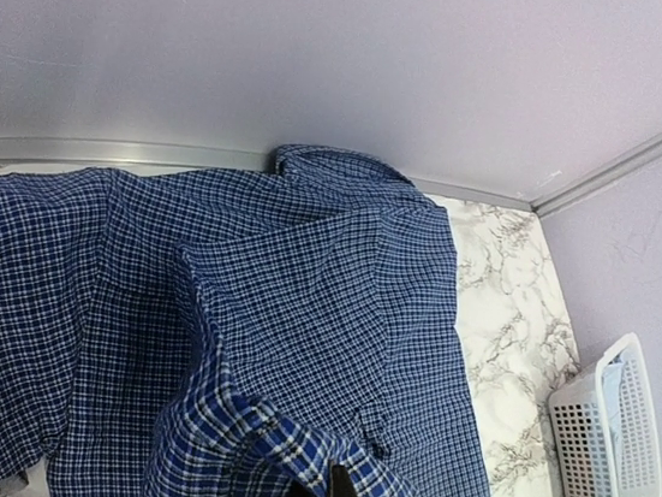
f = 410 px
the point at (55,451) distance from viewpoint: 0.192 m
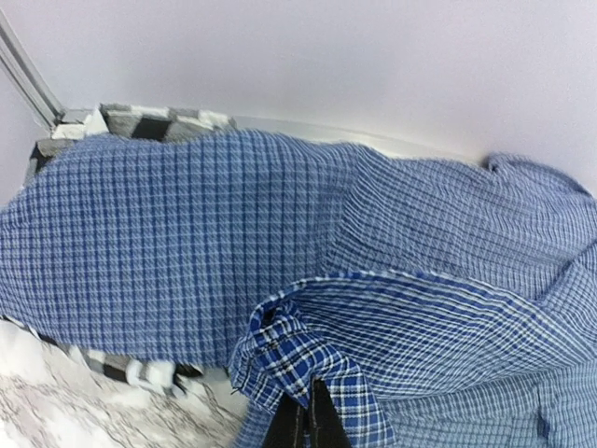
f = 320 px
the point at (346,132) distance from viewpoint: 0.348 m
